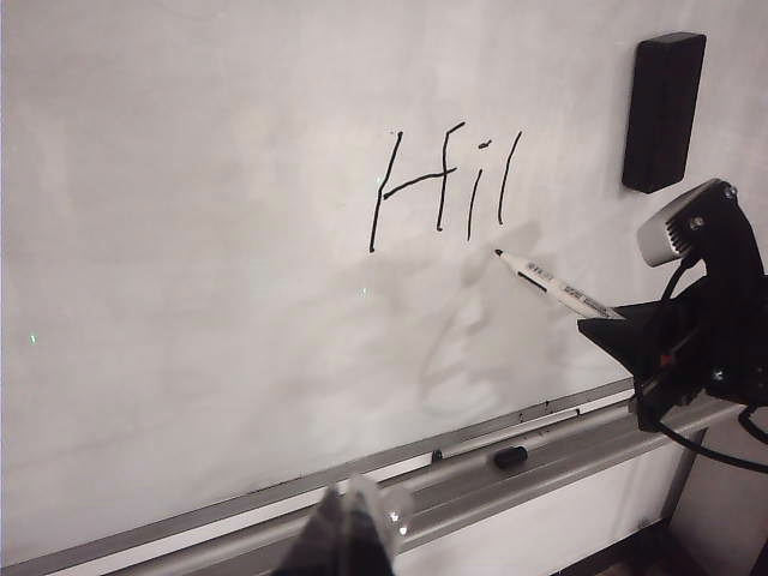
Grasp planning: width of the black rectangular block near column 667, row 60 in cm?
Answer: About 5.6 cm.
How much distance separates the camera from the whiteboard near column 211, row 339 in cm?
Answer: About 36.9 cm.
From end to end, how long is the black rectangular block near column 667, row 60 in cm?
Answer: About 12.7 cm.
